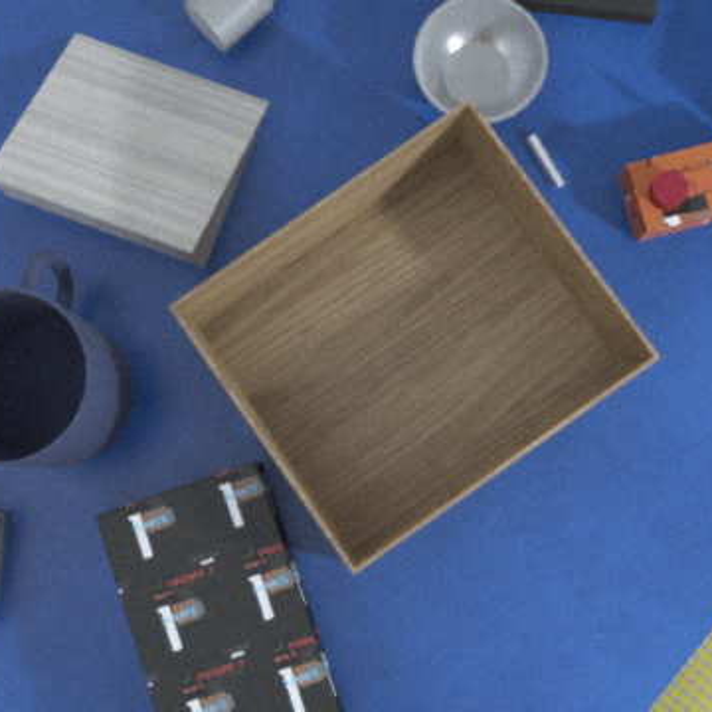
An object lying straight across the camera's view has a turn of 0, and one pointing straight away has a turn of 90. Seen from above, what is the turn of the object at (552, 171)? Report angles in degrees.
approx. 60°
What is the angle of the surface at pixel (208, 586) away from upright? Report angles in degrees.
approx. 90°
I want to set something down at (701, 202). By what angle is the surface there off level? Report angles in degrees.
approx. 0°
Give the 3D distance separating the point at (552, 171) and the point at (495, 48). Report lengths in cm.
approx. 9.0 centimeters
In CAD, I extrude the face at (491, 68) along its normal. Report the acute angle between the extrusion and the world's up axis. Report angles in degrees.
approx. 0°
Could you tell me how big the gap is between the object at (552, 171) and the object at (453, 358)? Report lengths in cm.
approx. 3.1 centimeters
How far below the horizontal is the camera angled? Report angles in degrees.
approx. 84°
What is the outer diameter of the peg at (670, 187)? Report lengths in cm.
approx. 2.2 centimeters
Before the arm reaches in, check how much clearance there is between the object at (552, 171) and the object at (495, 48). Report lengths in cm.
approx. 2.1 centimeters
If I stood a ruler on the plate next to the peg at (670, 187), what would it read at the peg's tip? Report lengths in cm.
approx. 1.4 centimeters
